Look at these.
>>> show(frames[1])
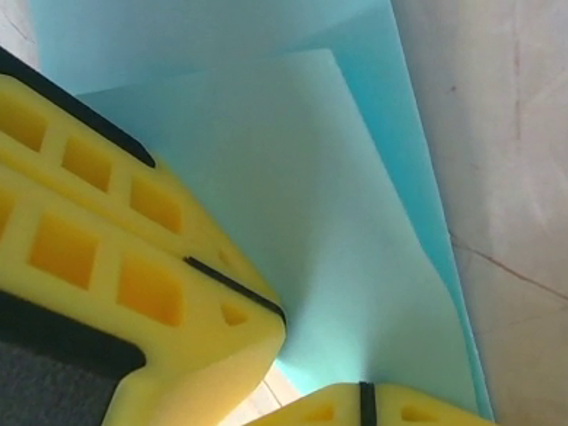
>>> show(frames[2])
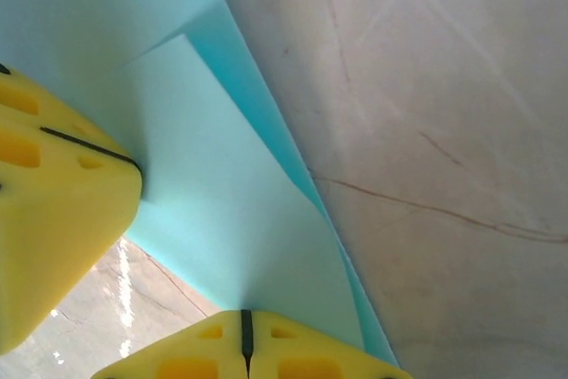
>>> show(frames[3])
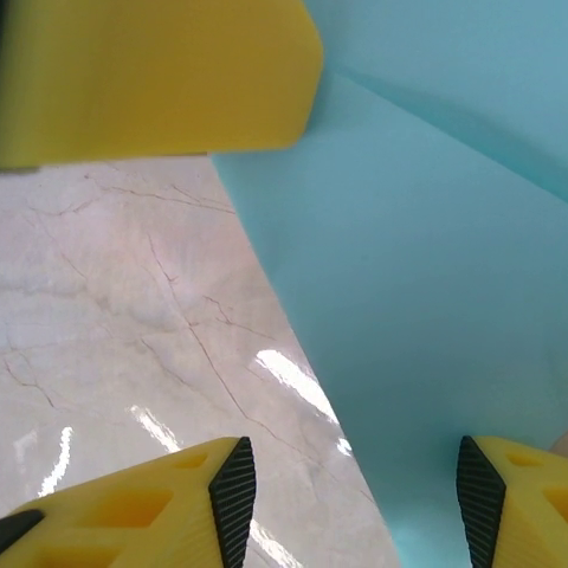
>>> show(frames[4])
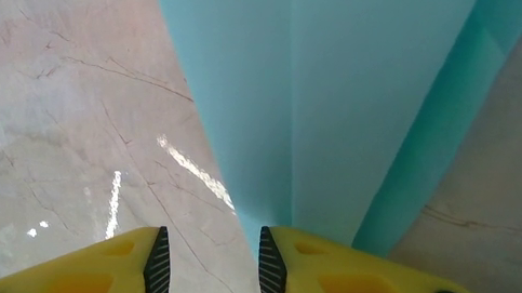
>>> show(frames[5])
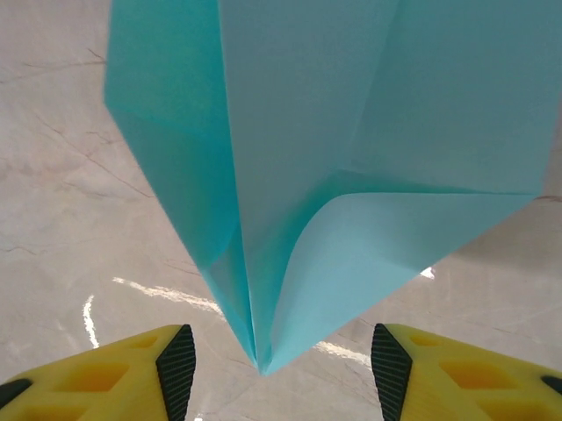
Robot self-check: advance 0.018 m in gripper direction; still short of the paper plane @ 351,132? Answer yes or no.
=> Yes.
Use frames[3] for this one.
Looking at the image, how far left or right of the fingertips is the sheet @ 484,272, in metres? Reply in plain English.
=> The lateral shift required before the jaws line up with the sheet @ 484,272 is 0.026 m to the right.
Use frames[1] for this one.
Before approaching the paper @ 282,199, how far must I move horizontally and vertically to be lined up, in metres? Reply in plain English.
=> The alignment correction needed for the paper @ 282,199 in the gripper frame is 0.015 m to the left and 0.031 m up.
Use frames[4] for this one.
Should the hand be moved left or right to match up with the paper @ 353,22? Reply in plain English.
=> For alignment with the paper @ 353,22, the direction of travel is right.
